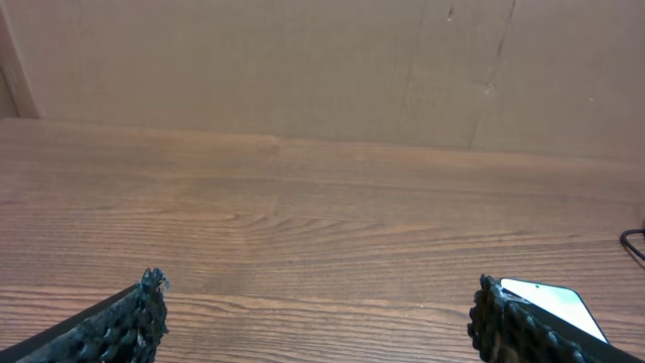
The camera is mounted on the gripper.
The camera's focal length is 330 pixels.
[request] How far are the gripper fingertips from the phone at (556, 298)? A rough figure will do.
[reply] 320 mm
